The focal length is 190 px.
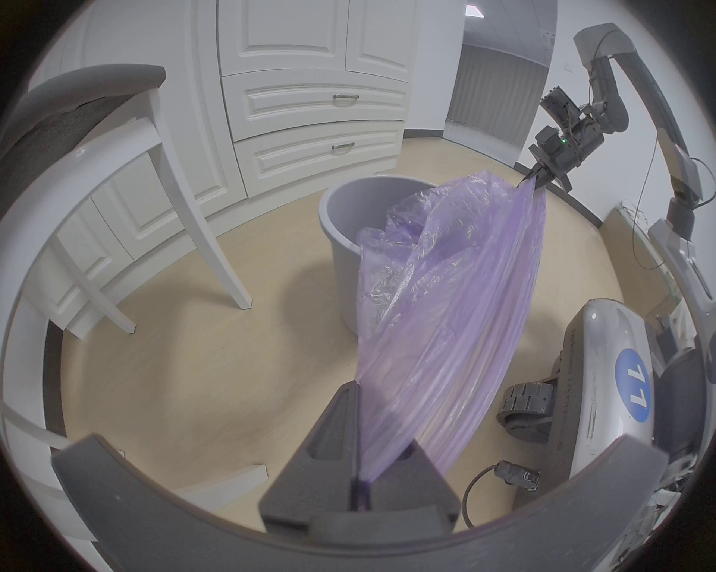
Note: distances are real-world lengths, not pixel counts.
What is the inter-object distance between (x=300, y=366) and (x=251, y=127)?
61.9cm

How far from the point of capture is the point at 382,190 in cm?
30.7

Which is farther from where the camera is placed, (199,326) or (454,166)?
(454,166)

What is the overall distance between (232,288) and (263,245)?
0.748 feet

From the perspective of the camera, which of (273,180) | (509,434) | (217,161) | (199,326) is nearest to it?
(509,434)

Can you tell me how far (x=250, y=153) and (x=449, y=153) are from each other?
163.7 centimetres

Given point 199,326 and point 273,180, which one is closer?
point 199,326

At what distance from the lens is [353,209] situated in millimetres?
304

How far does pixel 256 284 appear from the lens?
0.438m

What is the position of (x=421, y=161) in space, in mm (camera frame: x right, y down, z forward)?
(419, -823, 1098)

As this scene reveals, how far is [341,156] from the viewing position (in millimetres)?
680

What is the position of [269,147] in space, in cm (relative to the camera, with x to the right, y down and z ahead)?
(-26.7, -42.3, 47.3)

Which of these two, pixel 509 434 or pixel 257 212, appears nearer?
pixel 509 434

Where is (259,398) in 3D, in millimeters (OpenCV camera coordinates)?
(-172, 196, 287)

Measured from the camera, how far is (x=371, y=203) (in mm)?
319

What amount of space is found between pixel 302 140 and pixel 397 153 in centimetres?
56.2

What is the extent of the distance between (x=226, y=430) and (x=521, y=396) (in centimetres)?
49.1

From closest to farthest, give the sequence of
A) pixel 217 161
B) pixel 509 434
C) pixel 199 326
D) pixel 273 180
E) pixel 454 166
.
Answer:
pixel 509 434, pixel 199 326, pixel 217 161, pixel 273 180, pixel 454 166

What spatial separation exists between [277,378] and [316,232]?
1.358ft

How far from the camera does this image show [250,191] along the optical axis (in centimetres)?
52.8

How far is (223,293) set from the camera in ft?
1.360

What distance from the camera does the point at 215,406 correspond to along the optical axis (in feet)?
0.872

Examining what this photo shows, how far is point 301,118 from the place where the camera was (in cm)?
47.0
